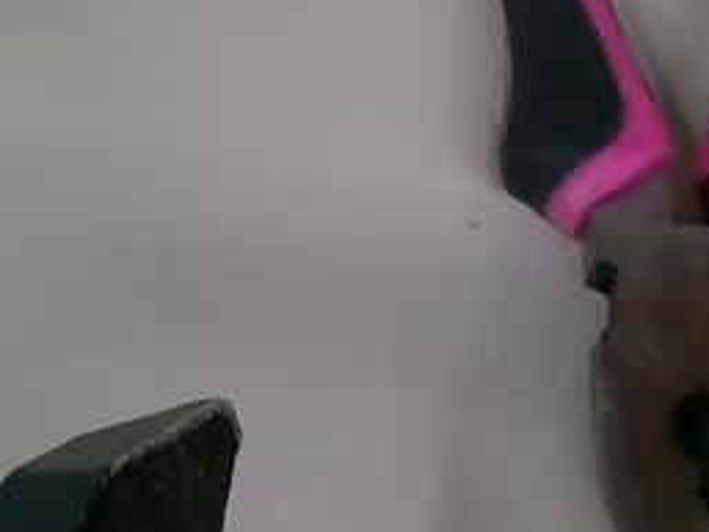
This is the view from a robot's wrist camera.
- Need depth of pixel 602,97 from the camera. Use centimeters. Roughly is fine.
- Approx. 13 centimeters
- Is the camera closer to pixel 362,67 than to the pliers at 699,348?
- No
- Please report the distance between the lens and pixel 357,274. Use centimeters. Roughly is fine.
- Approx. 14 centimeters
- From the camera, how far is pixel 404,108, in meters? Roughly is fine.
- Approx. 0.15 meters
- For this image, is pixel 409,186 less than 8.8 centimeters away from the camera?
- No
